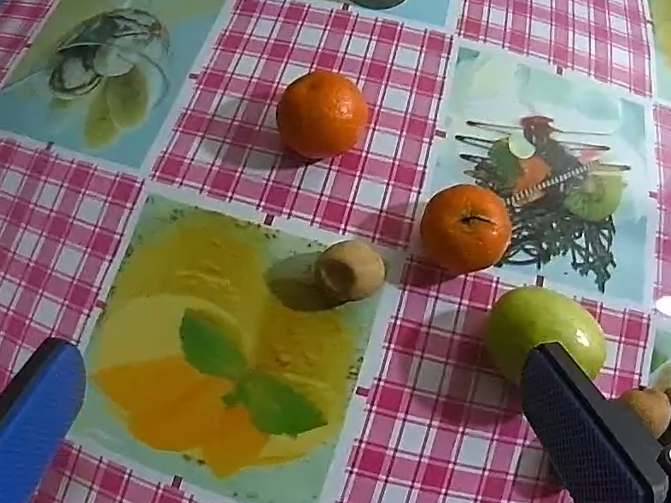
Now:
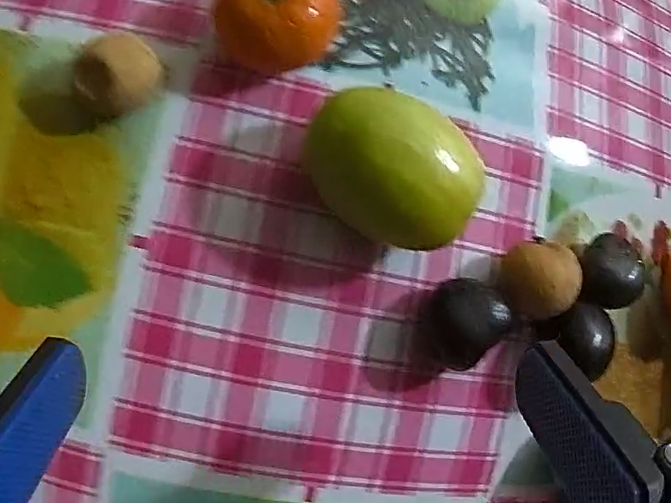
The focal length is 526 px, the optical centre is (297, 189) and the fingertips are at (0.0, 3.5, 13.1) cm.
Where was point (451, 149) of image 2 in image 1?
[584, 329]
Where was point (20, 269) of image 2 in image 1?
[267, 407]
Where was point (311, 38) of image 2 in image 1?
[492, 251]
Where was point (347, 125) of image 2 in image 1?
[517, 318]
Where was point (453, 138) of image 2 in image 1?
[586, 321]
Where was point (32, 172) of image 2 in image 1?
[280, 337]
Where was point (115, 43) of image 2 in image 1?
[352, 249]
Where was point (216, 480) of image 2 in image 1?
out of view
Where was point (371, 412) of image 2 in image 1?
out of view
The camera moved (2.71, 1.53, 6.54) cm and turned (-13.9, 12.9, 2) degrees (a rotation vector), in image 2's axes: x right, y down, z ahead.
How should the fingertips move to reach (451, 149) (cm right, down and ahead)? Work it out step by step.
In image 1: (584, 329)
Lens distortion: too large to triangulate
Depth by eye ≈ 13.1 cm
Right of the camera ≈ 4.0 cm
Down from the camera ≈ -1.0 cm
From the fingertips = (right, down, depth) - fingertips = (4.0, -1.0, 13.1) - (0.0, 3.5, 13.1) = (4.0, -4.5, 0.0) cm
Between the fingers? no
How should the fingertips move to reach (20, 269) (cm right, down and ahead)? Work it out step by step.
In image 1: (267, 407)
Lens distortion: too large to triangulate
Depth by eye ≈ 14.0 cm
Right of the camera ≈ -8.2 cm
Down from the camera ≈ 2.4 cm
From the fingertips = (right, down, depth) - fingertips = (-8.2, 2.4, 14.0) - (0.0, 3.5, 13.1) = (-8.2, -1.1, 0.9) cm
Between the fingers? no
